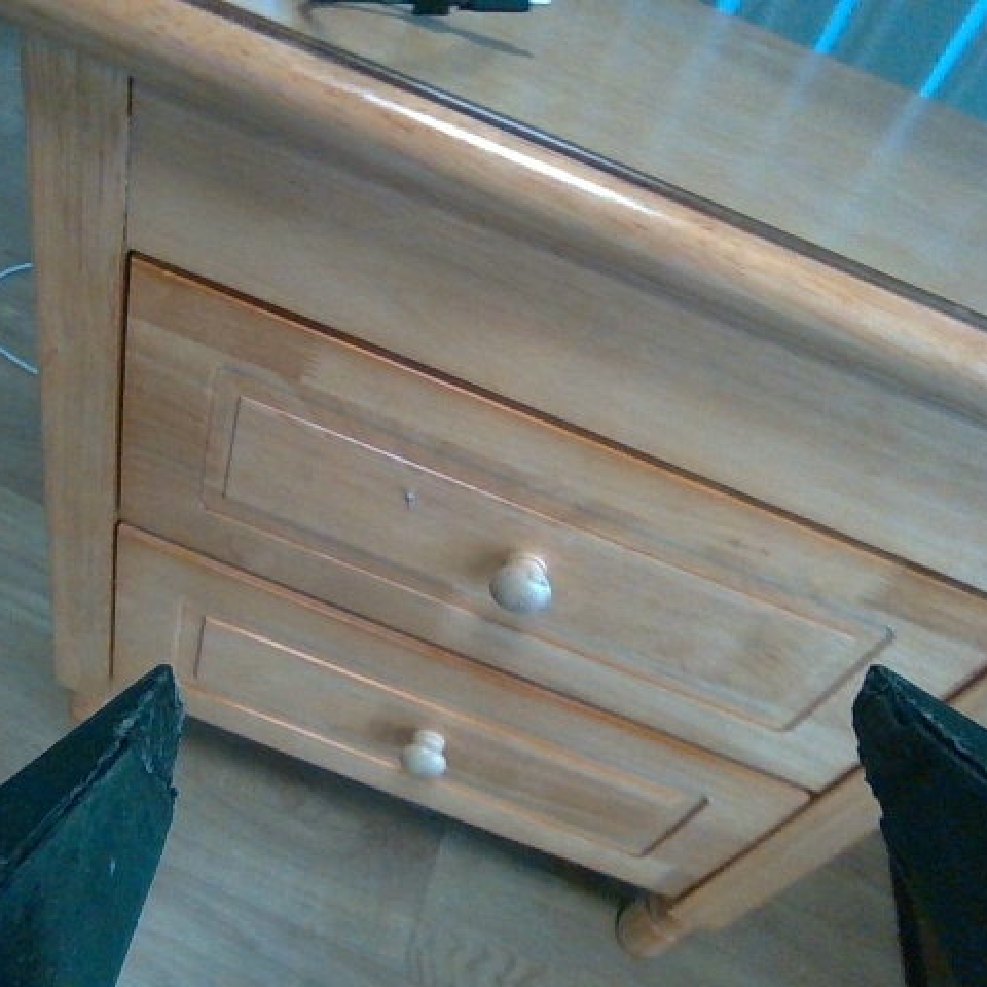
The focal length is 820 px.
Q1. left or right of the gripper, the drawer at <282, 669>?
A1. left

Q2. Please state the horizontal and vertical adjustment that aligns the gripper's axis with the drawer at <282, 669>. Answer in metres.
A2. left by 0.092 m and down by 0.229 m

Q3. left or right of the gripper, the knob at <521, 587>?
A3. right

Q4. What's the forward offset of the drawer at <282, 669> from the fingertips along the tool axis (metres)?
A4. 0.261 m

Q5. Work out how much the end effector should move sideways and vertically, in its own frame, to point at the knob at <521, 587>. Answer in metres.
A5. right by 0.025 m and down by 0.125 m

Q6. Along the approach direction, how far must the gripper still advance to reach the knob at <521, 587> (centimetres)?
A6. 19.4 cm

